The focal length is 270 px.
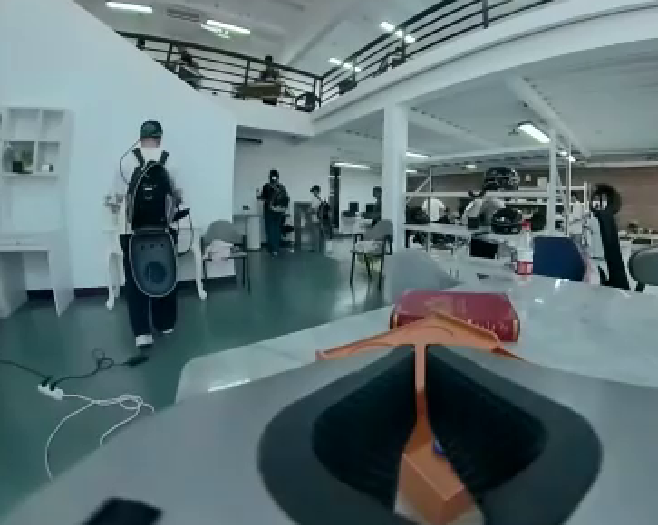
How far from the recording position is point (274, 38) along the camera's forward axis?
5.082 metres

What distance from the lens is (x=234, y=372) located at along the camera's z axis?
49.0cm

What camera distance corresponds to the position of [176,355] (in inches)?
74.34

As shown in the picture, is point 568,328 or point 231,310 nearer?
point 568,328

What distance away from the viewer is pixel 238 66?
4192mm

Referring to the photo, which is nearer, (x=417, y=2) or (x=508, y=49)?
(x=508, y=49)

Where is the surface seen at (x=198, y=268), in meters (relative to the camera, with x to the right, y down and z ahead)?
(-1.369, 0.090, 2.956)

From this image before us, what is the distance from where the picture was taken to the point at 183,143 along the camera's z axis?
2.908 m

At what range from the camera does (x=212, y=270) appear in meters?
3.357

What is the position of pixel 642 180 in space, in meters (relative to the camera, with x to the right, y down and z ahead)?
(5.420, -1.271, 2.622)

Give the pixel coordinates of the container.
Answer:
(435, 482)

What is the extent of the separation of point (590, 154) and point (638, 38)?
3.980 meters

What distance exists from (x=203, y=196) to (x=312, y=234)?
2.655 m

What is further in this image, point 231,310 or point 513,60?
point 231,310

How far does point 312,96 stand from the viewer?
4.797 metres

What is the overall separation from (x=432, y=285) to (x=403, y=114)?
2.798 meters

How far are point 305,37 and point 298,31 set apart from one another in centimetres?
47.4

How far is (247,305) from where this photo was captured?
2820 millimetres
